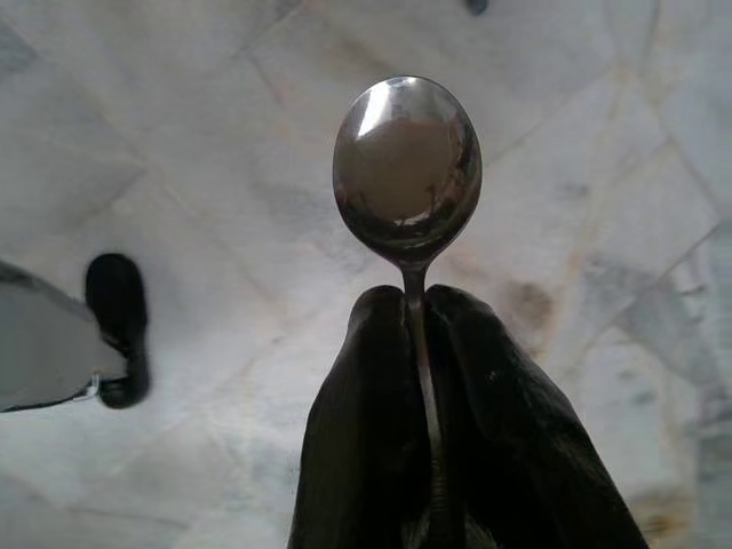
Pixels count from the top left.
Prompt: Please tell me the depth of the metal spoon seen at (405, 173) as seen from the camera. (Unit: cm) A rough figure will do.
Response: 10

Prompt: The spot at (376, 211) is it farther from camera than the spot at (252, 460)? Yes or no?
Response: no

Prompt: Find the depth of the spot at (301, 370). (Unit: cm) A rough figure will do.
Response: 65

